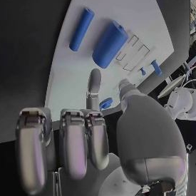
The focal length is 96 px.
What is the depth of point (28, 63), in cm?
11.2
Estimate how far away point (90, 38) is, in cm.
13.6
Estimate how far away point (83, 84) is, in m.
0.217
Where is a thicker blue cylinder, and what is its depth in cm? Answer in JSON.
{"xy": [109, 45], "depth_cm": 13.0}
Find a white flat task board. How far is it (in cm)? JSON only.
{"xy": [107, 22], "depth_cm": 12.7}
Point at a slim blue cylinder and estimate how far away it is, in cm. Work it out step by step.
Position in the image: (81, 28)
Endpoints: (72, 49), (90, 9)
Span in the image = √((90 − 72)² + (49 − 9)²) = 44 px
Actual span ≈ 4.8 cm
Depth = focal length × actual span ÷ span in the image = 96 × 4.8 ÷ 44 = 10.5 cm
